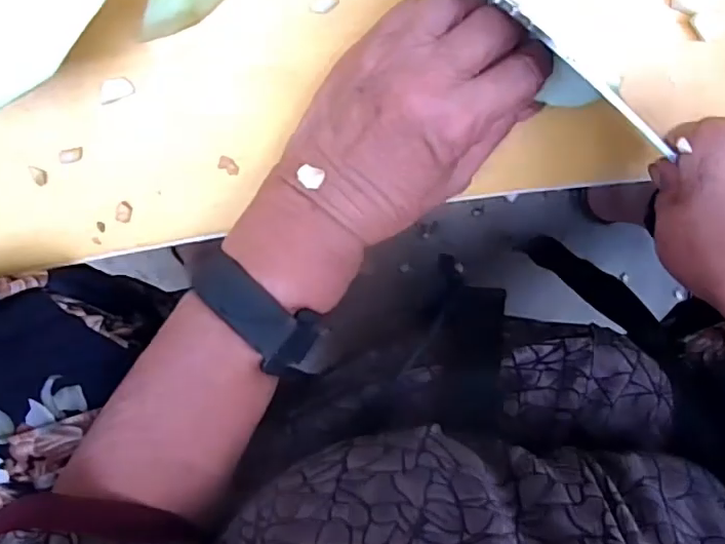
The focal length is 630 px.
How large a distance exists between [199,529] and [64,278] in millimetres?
153

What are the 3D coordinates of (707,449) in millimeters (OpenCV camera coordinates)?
(211, 107, 335)

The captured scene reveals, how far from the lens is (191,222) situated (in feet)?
1.059

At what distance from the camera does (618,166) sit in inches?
12.95

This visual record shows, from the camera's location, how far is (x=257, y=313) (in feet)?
0.893

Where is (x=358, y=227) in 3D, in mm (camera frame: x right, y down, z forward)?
(-2, -20, 279)

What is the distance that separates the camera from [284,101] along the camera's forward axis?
0.304m

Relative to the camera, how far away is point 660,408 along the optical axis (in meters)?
0.320

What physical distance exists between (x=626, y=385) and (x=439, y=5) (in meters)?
0.223

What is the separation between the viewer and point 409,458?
24.8 centimetres

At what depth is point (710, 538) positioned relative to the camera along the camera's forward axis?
21.1cm

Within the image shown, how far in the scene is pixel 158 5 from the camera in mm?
252

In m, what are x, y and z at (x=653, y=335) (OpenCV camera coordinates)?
(0.190, 0.040, 0.381)

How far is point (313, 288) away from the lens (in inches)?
10.93
